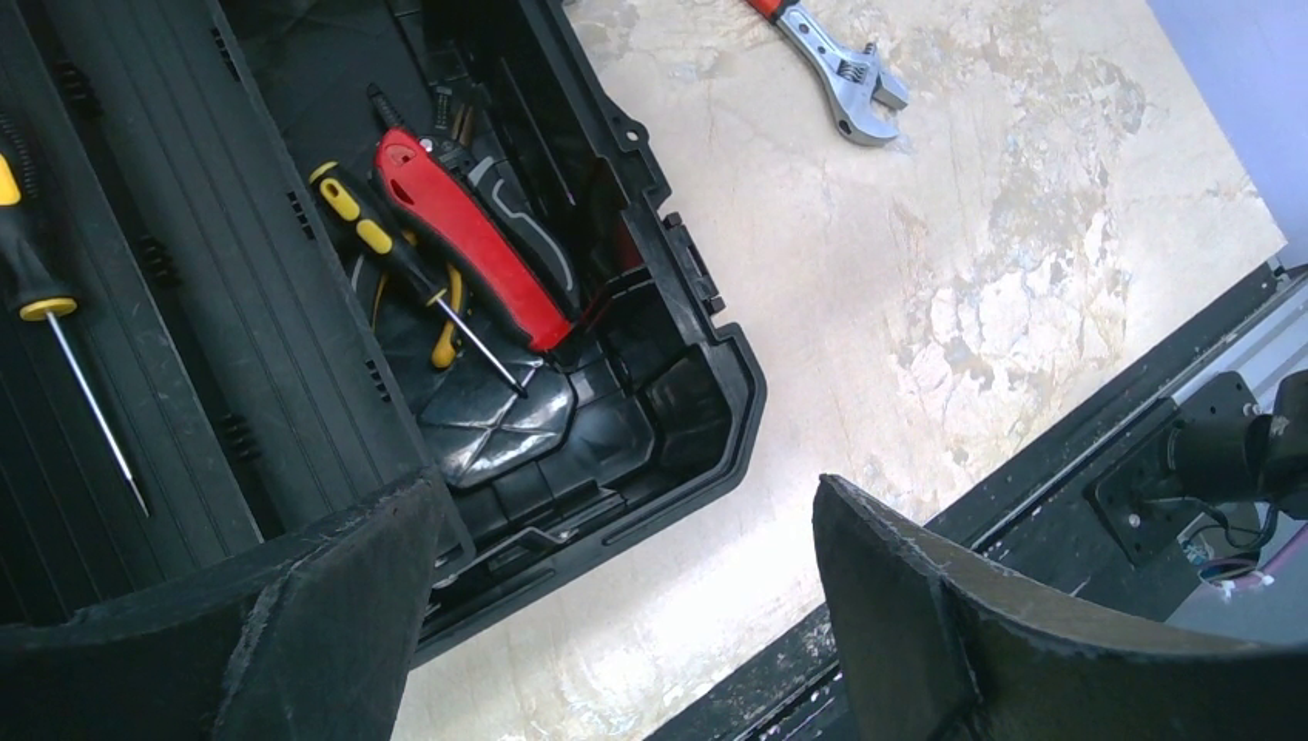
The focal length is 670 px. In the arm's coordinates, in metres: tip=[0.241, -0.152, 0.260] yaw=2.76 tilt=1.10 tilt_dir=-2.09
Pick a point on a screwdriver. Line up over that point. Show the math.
Screwdriver: at (42, 300)
Where the gripper would land: (536, 515)
Gap right in the picture: about -0.173 m
Gap up in the picture: about 0.062 m
Picture right, in the arm's axes = (cos(yaw), sin(yaw)) = (cos(2.76), sin(2.76)) = (-0.928, 0.372)
Picture up, in the arm's axes = (-sin(yaw), cos(yaw)) = (-0.372, -0.928)
Move = gap right * picture right + gap up * picture up = -0.173 * (-0.928, 0.372) + 0.062 * (-0.372, -0.928) = (0.137, -0.122) m
Target = tip + move = (0.241, -0.152) + (0.137, -0.122) = (0.378, -0.274) m
Distance to move = sqrt(0.137^2 + (-0.122)^2) = 0.183 m
Lined up to begin with (within 0.02 m)? 0.183 >= 0.02, so no
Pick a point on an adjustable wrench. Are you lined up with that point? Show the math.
Adjustable wrench: at (856, 77)
Where the gripper would land: (536, 515)
Gap right in the picture: about 0.220 m
Gap up in the picture: about 0.320 m
Picture right, in the arm's axes = (cos(yaw), sin(yaw)) = (cos(2.76), sin(2.76)) = (-0.928, 0.372)
Picture up, in the arm's axes = (-sin(yaw), cos(yaw)) = (-0.372, -0.928)
Move = gap right * picture right + gap up * picture up = 0.220 * (-0.928, 0.372) + 0.320 * (-0.372, -0.928) = (-0.323, -0.215) m
Target = tip + move = (0.241, -0.152) + (-0.323, -0.215) = (-0.082, -0.367) m
Distance to move = sqrt((-0.323)^2 + (-0.215)^2) = 0.388 m
Lined up (within 0.02 m)? 0.388 >= 0.02, so no
